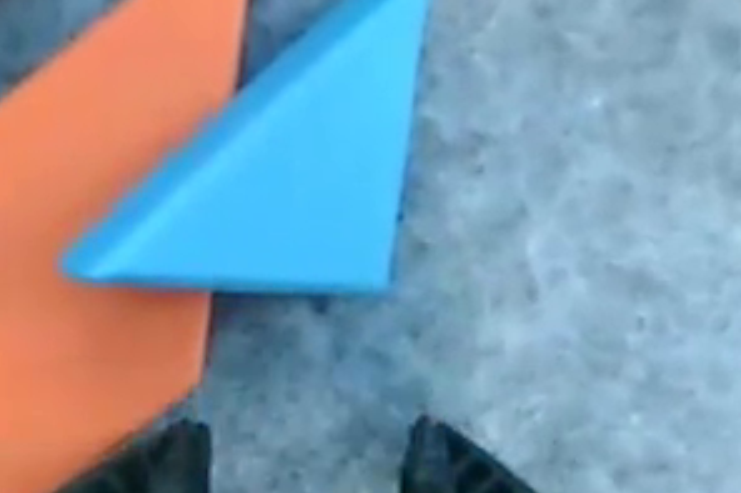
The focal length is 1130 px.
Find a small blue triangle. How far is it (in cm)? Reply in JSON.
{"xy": [284, 161], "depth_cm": 10.6}
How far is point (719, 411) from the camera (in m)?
0.127
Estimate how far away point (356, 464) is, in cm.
12.6
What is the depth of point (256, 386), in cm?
12.4
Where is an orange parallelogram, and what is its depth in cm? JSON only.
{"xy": [43, 336], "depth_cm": 11.5}
